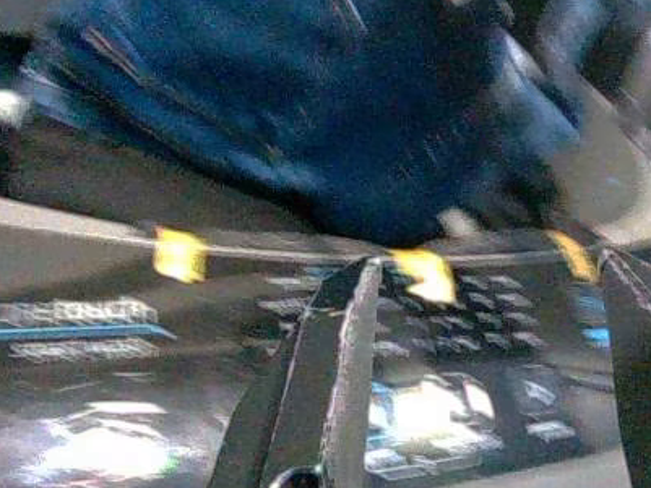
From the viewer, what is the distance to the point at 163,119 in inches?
12.85

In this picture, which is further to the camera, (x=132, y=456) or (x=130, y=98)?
(x=130, y=98)

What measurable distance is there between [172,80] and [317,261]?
5.59 inches

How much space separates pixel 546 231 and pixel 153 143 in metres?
0.192

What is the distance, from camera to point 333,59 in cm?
28.4

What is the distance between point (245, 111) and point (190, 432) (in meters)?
0.179

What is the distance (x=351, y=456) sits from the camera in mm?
83

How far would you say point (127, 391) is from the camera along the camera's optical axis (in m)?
0.179

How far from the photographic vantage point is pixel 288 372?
0.082 metres

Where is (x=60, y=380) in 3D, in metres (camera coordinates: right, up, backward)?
(-0.066, -0.034, -0.177)

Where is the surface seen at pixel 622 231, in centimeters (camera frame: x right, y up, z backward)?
(13.8, 0.6, -29.4)

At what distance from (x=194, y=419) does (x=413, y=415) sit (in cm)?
6.4

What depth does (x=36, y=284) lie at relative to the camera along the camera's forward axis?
0.192 m

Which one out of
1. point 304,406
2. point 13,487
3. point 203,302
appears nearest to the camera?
point 304,406

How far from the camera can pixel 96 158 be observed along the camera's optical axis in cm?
32.3

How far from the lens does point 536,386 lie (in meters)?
0.221

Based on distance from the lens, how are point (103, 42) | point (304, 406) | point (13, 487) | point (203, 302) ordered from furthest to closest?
point (103, 42) → point (203, 302) → point (13, 487) → point (304, 406)

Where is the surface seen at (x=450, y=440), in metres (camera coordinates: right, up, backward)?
(0.038, -0.059, -0.200)

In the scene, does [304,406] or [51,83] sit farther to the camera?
[51,83]

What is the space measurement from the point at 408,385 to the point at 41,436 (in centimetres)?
10.0

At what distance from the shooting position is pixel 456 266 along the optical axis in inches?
9.57

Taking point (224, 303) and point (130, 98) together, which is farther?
point (130, 98)
